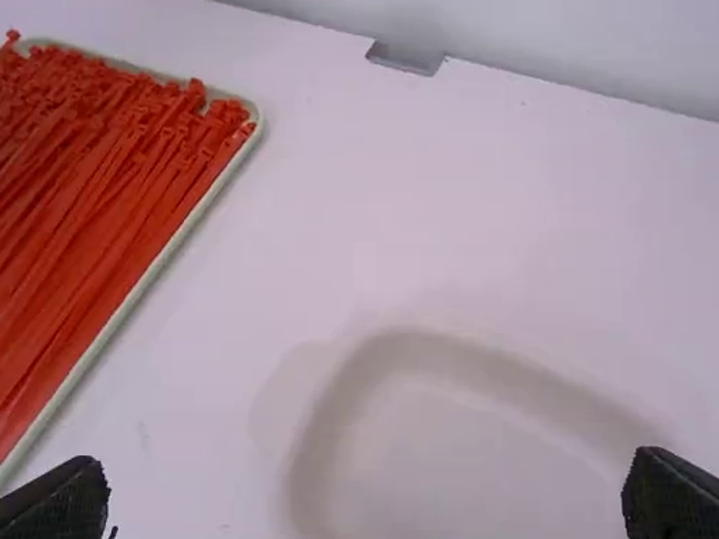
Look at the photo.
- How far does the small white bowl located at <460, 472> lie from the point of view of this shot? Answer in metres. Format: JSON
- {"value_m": 0.287}
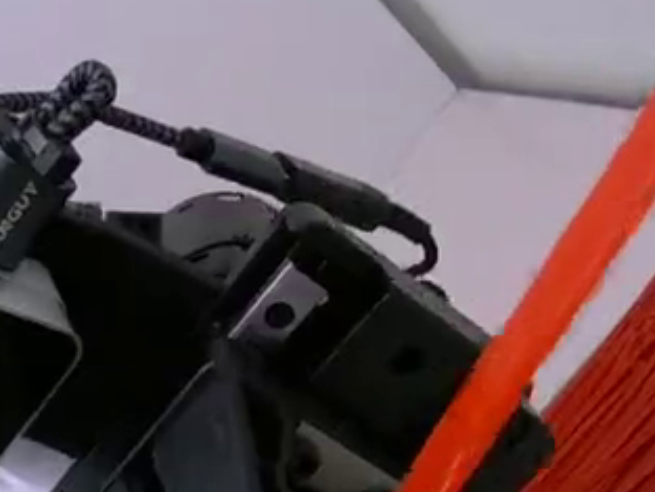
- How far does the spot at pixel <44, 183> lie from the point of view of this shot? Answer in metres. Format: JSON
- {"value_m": 0.129}
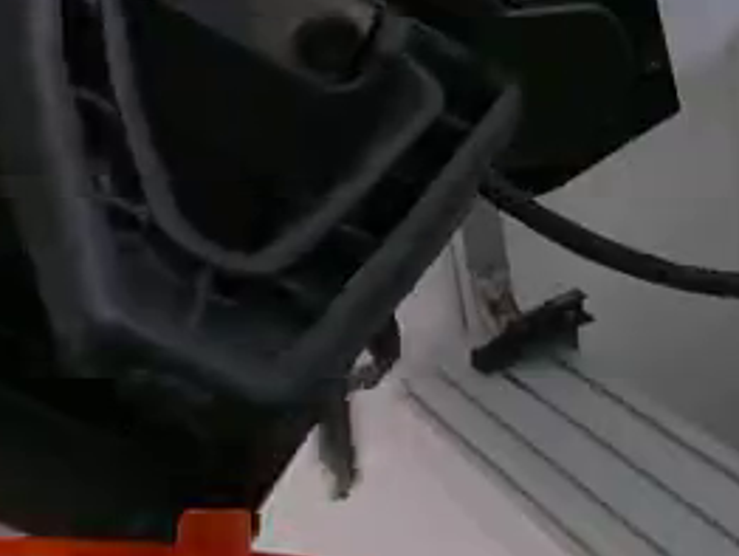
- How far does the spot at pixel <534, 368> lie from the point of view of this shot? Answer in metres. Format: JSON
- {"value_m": 0.895}
